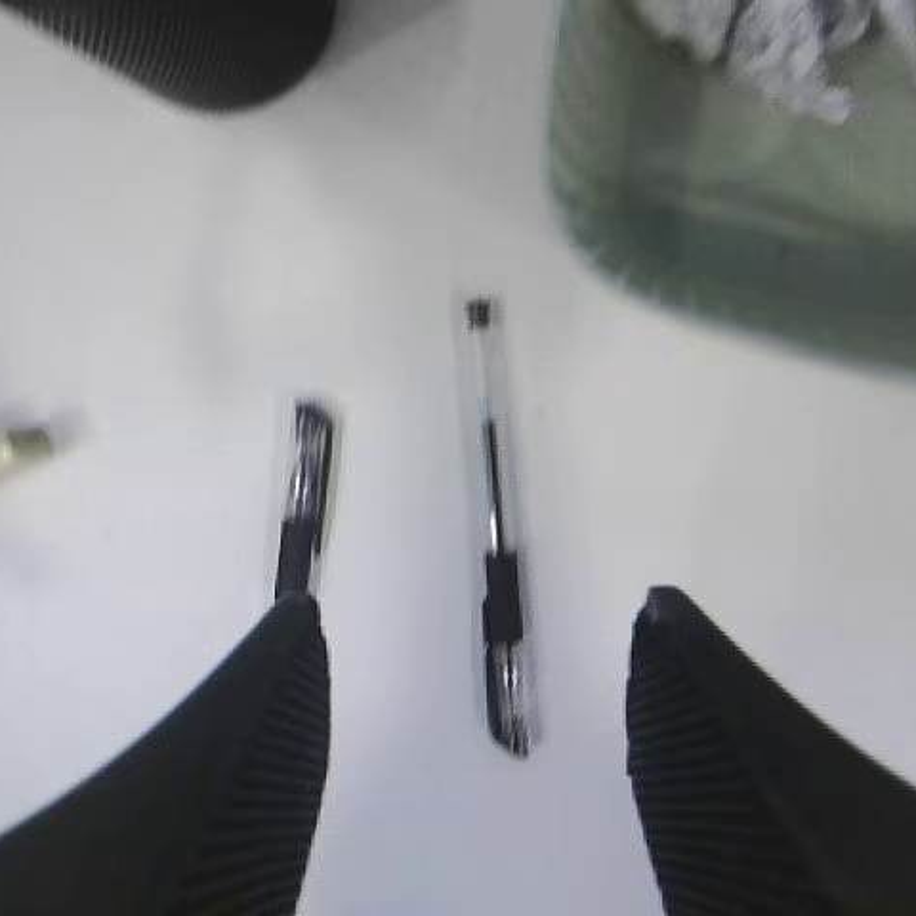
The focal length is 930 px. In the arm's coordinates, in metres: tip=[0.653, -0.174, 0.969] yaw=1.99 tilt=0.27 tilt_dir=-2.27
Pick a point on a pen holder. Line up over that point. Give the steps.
Pen holder: pixel (212, 56)
Where the gripper would land: (527, 400)
Error right in the image ~ -0.089 m
Error up in the image ~ 0.099 m
Image right, in the arm's axes = (cos(yaw), sin(yaw)) = (cos(1.99), sin(1.99)) = (-0.407, 0.913)
Image up, in the arm's axes = (-sin(yaw), cos(yaw)) = (-0.913, -0.407)
Move = error right * image right + error up * image up = -0.089 * (-0.407, 0.913) + 0.099 * (-0.913, -0.407) = (-0.054, -0.122) m
New position = tip + move = (0.653, -0.174) + (-0.054, -0.122) = (0.599, -0.296) m
Length of the move = sqrt((-0.054)**2 + (-0.122)**2) = 0.133 m
Already lined up (within 0.02 m)? 0.133 >= 0.02, so no
